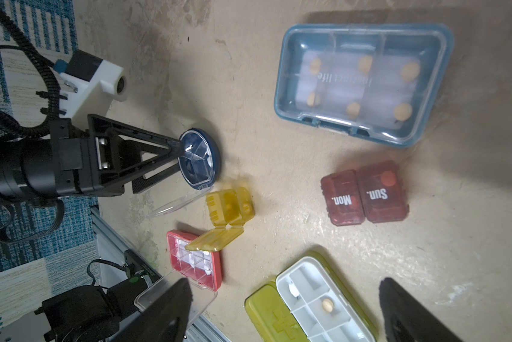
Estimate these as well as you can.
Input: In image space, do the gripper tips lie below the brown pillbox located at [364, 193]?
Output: yes
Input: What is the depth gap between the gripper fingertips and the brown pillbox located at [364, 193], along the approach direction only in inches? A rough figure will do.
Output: 3 inches
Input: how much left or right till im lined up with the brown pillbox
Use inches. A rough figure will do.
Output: 2 inches right
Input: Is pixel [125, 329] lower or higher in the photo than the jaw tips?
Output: lower
